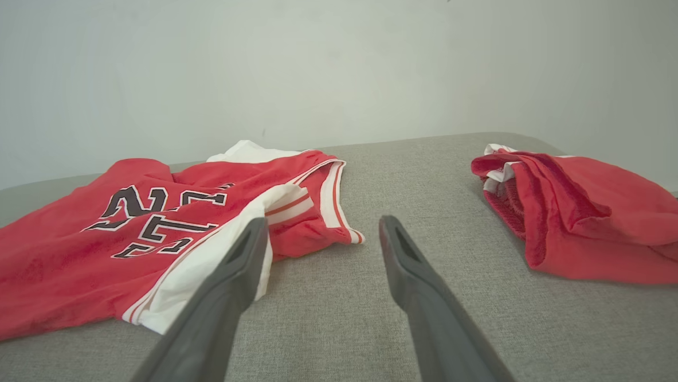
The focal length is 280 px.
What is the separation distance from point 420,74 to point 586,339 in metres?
0.53

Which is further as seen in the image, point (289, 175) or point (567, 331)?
point (289, 175)

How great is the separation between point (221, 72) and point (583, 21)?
2.308 ft

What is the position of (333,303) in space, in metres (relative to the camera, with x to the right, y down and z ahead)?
(-0.004, 0.081, 0.194)

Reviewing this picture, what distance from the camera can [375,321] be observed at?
18.1 cm

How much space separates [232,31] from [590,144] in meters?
0.81

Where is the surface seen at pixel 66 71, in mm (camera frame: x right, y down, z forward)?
(-558, -246, 561)

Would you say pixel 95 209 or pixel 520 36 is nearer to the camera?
pixel 95 209

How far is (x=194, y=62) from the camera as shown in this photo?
1.854ft

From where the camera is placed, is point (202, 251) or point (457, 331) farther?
point (202, 251)

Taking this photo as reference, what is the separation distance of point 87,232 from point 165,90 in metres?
0.44

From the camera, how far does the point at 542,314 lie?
6.97 inches

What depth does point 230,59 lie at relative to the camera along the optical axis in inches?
22.29

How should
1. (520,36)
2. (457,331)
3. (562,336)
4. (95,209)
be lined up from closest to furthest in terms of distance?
(457,331), (562,336), (95,209), (520,36)

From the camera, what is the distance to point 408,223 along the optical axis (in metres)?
0.26

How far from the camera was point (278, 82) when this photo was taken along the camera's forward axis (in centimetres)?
58.6

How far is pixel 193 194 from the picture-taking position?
11.89 inches

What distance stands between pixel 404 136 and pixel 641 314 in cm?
51.1

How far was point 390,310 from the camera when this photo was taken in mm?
187

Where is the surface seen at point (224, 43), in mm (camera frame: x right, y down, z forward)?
(-219, -281, 553)

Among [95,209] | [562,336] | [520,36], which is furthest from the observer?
[520,36]

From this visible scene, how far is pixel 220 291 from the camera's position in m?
0.07

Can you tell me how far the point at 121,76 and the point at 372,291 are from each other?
2.201ft
